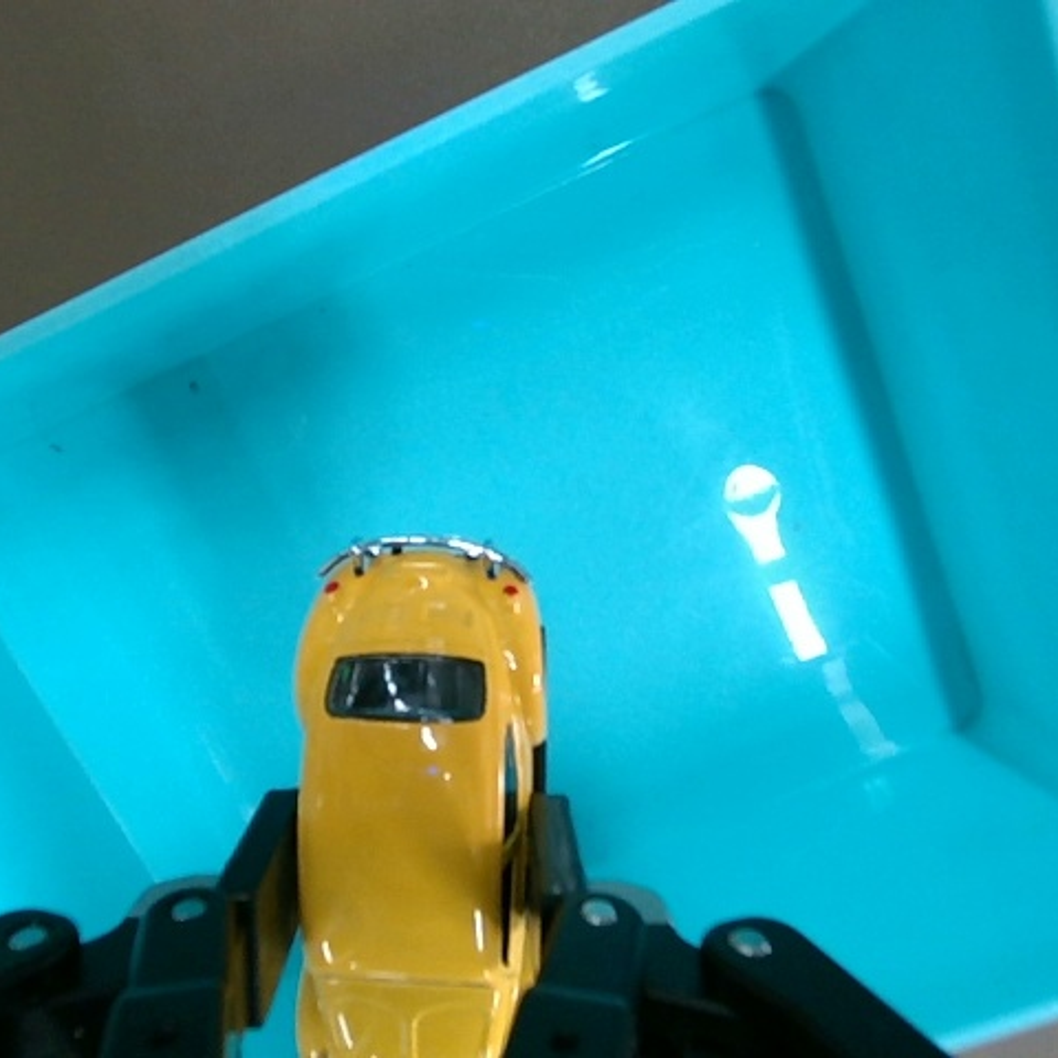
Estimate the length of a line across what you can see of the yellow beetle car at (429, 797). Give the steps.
Real size ≈ 4.0 cm
Edges: (298, 797), (532, 797)
Size in pixels = 532 − 298 = 234 px
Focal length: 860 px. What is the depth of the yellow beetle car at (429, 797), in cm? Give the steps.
Distance = focal length × real size / size in pixels = 860 × 4.0 / 234 = 14.7 cm
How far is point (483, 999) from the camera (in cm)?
13.5
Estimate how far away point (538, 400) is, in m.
0.26
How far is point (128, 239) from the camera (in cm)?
25.2
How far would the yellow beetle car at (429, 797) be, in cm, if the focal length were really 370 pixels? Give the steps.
Distance = focal length × real size / size in pixels = 370 × 4.0 / 234 = 6.3 cm
